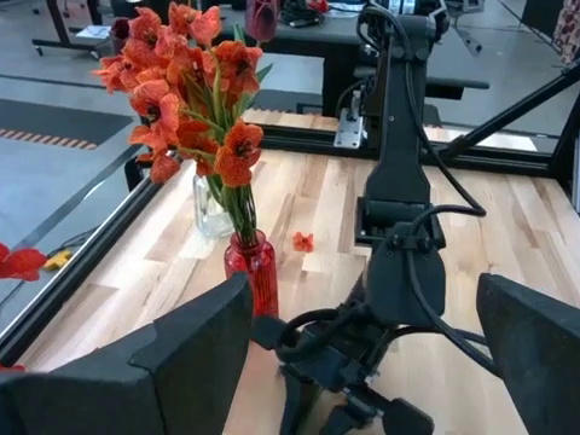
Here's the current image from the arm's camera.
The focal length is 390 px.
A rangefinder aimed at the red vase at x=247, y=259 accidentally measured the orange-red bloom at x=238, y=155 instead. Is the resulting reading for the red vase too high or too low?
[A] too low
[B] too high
[A] too low
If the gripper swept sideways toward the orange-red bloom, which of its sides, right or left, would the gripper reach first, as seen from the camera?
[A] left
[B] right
[B] right
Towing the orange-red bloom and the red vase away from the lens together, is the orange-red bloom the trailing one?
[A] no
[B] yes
[B] yes
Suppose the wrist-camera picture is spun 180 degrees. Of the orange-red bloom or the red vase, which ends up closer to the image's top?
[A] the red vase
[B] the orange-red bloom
[A] the red vase
